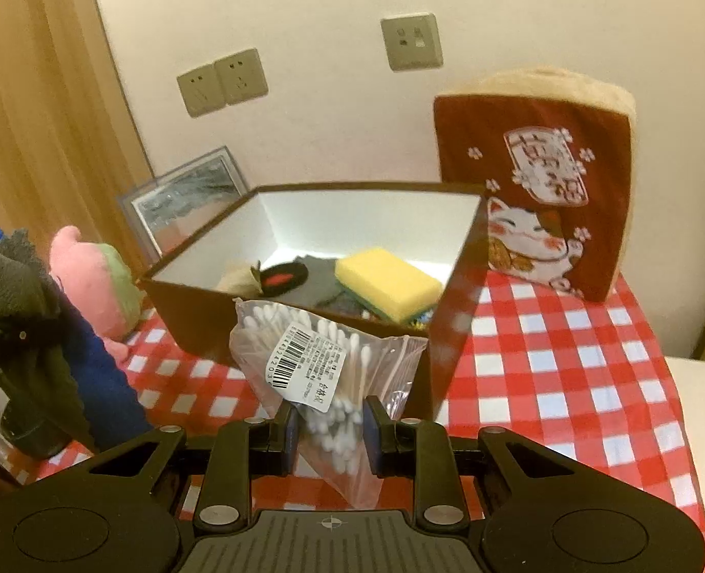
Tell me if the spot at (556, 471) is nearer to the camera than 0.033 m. No
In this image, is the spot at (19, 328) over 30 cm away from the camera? No
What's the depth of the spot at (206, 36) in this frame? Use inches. ~21.6 in
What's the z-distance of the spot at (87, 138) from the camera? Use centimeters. ~54.1 cm
